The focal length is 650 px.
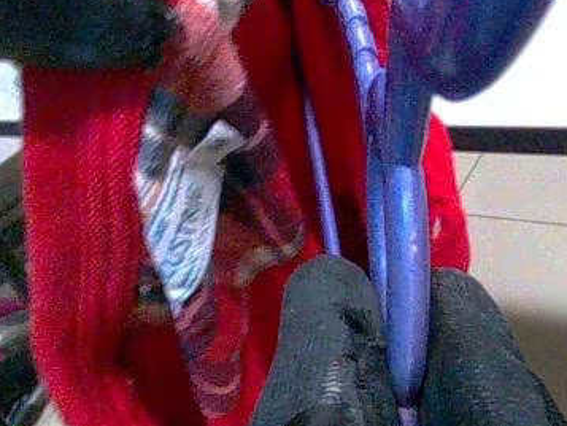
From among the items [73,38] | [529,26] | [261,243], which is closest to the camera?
[529,26]

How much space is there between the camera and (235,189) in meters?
0.173

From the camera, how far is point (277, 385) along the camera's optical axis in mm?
66

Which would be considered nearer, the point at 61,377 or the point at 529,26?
the point at 529,26

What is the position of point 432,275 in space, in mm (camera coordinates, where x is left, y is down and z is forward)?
(-20, 9, 86)

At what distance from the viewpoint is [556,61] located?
36.2cm

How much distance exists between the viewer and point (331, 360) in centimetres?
6.6

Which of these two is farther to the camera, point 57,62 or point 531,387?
point 57,62

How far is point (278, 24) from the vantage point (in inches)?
7.21

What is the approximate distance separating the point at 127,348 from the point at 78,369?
0.044ft

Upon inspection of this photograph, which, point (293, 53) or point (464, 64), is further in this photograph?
point (293, 53)

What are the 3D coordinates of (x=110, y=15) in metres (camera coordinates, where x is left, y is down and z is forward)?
(0.033, -0.038, 0.129)

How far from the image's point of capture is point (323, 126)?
7.64 inches

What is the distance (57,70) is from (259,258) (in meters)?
0.077

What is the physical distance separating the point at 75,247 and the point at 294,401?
0.105 metres

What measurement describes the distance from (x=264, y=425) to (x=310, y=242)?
0.140m

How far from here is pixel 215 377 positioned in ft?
0.587

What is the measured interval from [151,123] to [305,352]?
9.1cm

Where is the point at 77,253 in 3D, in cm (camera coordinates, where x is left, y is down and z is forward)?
(4.8, 1.0, 15.5)

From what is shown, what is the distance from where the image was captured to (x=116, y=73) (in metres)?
0.138

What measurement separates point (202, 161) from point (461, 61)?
106 mm

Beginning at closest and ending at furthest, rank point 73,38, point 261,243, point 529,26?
point 529,26, point 73,38, point 261,243

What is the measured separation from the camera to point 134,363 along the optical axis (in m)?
0.179
